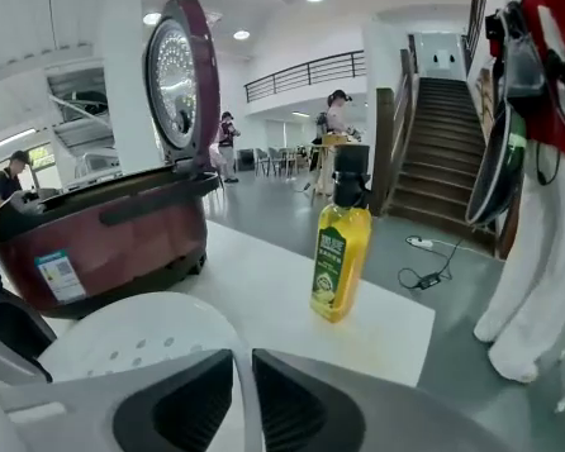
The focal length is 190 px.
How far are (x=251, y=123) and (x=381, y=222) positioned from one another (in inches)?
249.91

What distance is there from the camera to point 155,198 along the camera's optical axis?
198 mm

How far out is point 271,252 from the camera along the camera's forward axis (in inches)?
16.12

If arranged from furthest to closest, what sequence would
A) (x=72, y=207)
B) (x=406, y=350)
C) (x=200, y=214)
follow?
1. (x=200, y=214)
2. (x=406, y=350)
3. (x=72, y=207)

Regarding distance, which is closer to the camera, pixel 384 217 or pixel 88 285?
pixel 88 285

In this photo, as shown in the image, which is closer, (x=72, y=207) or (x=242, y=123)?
(x=72, y=207)

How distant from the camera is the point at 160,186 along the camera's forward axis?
0.686 ft

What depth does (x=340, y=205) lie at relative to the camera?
0.20 metres

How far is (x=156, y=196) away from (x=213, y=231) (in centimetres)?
33.3

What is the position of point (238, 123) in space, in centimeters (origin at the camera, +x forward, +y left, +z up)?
(657.5, 144.9, 377.1)

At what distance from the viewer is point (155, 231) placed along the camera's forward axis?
208 millimetres

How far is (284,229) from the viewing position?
199.7cm

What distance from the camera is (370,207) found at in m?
2.12

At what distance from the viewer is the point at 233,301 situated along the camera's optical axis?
265 mm

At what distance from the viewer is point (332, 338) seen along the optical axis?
21.2cm

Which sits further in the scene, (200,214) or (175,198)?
(200,214)

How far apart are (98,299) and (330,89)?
6.65 metres

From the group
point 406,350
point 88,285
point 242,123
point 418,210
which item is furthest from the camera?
point 242,123

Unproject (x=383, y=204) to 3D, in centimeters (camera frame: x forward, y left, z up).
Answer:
(207.8, -110.3, 25.1)

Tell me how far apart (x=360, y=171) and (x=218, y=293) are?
25.7cm

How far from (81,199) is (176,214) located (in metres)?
0.12

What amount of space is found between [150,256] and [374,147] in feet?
7.21

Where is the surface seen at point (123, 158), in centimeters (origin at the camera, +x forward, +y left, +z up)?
(100.6, 103.6, 50.1)
